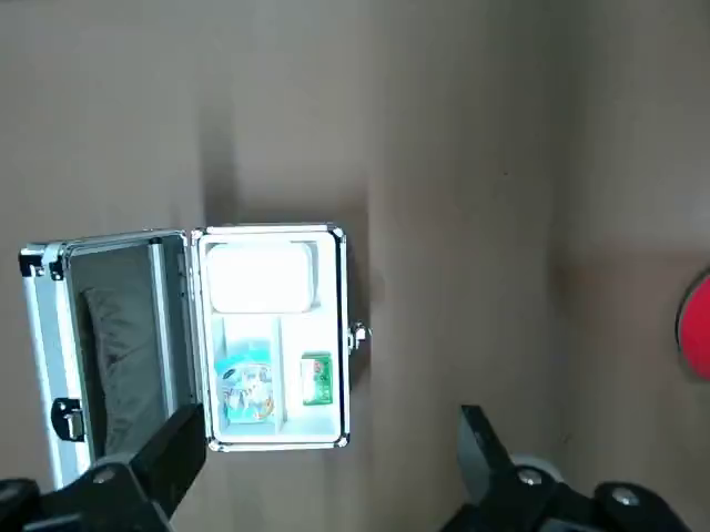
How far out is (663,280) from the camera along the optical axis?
596mm

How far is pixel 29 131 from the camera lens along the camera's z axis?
0.536m

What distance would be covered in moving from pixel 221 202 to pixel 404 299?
274mm

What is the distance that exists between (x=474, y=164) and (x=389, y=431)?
389mm

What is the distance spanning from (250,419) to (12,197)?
41.7 cm

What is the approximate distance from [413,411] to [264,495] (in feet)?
0.823

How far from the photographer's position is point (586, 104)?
55.5 cm

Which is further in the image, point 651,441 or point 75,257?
point 651,441

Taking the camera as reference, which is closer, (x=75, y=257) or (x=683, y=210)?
(x=75, y=257)

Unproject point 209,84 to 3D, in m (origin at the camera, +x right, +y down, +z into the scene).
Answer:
(-0.185, -0.235, 0.535)

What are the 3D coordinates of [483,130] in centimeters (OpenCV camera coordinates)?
(16.3, -18.4, 55.5)

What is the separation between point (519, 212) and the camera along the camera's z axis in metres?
0.574

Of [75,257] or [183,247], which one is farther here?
[183,247]

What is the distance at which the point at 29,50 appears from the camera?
522 mm

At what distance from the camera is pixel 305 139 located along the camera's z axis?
0.550m

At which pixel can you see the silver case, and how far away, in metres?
(272, 339), 0.495 metres

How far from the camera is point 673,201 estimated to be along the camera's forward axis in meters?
0.579

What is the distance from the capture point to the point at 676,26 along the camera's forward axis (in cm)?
54.4
